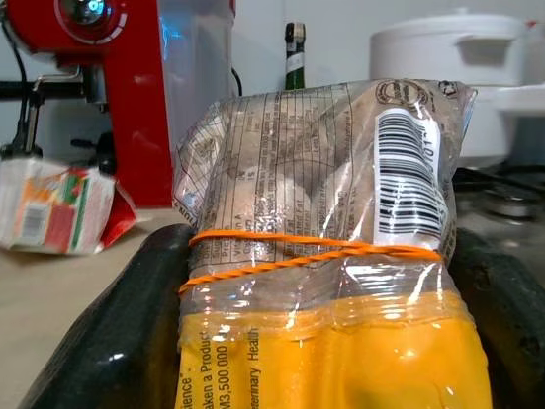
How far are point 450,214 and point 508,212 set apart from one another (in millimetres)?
352

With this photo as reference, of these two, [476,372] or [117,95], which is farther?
[117,95]

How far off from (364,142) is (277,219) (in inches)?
0.97

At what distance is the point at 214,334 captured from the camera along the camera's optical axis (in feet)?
0.214

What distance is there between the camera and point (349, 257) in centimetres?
7.0

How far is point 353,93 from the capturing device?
0.093 metres

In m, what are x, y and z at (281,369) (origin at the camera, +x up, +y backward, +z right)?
(-0.026, -0.063, 0.001)

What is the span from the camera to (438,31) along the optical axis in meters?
0.447

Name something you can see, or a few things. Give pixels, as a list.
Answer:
- clear plastic bag [322,195]

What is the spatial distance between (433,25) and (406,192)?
0.454 m

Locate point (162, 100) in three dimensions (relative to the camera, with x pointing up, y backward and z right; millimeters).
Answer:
(121, -467, -127)

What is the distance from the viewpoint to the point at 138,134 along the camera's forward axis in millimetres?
475

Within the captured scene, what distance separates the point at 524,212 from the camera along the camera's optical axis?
0.369 meters

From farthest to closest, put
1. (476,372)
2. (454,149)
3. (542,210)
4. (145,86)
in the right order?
(145,86)
(542,210)
(454,149)
(476,372)

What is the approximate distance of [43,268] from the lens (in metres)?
0.312

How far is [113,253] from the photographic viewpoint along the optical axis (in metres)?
0.340

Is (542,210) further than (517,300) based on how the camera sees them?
Yes

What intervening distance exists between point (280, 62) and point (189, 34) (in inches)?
9.57
